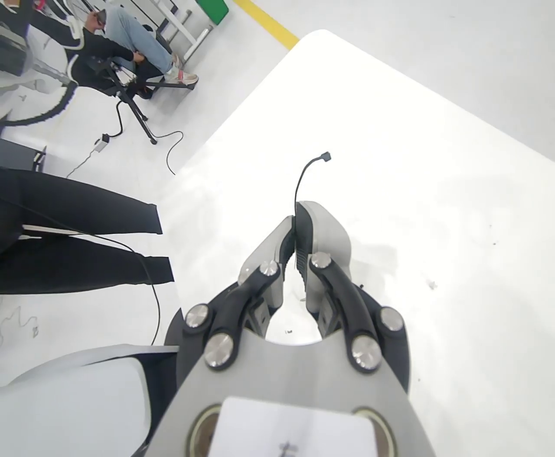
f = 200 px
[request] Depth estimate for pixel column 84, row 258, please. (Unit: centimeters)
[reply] 64.3
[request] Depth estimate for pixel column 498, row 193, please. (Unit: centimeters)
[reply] 22.2
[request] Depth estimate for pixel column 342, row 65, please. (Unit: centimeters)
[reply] 36.5
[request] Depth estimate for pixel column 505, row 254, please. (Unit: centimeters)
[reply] 20.8
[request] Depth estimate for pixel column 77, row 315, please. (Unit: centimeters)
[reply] 177.2
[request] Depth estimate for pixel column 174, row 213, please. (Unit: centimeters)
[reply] 49.0
